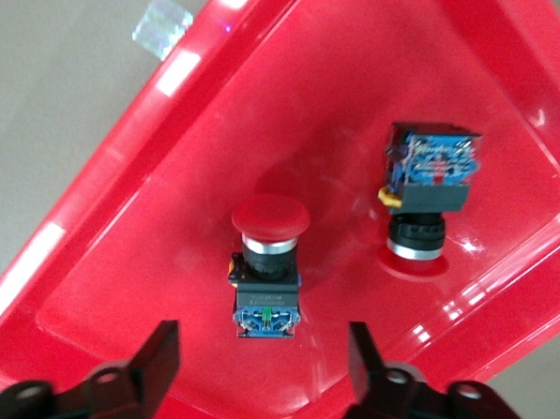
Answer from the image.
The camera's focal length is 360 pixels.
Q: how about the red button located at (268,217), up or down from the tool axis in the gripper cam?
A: Head up to aim at the red button located at (268,217).
